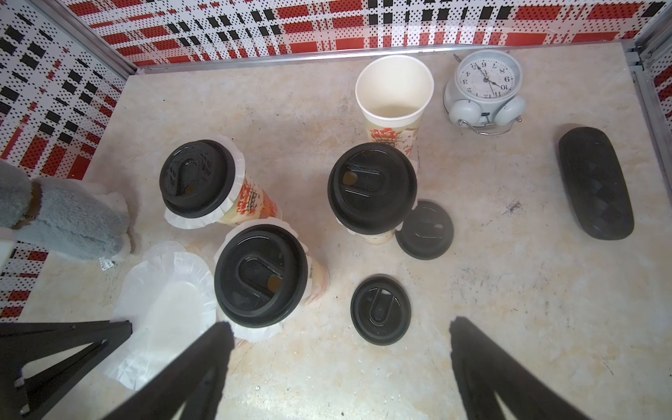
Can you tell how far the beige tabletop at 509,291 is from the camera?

Around 34.0 centimetres

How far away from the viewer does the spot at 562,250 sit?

Around 34.3 centimetres

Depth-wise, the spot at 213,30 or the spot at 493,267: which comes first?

The spot at 493,267

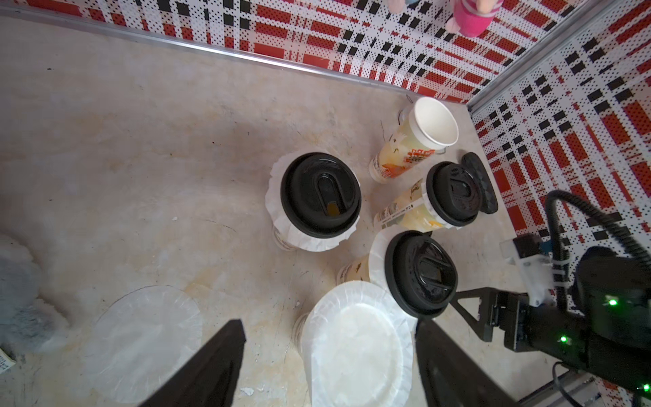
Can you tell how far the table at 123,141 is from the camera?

Around 35.0 centimetres

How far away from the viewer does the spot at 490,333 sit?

Around 31.0 centimetres

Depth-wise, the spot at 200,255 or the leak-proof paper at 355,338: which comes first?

The leak-proof paper at 355,338

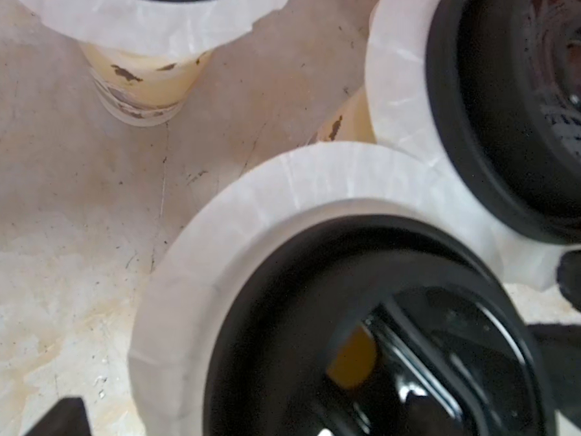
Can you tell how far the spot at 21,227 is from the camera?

Around 23.6 centimetres

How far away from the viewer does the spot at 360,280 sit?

Around 9.7 centimetres

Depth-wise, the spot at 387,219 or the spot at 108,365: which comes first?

The spot at 387,219

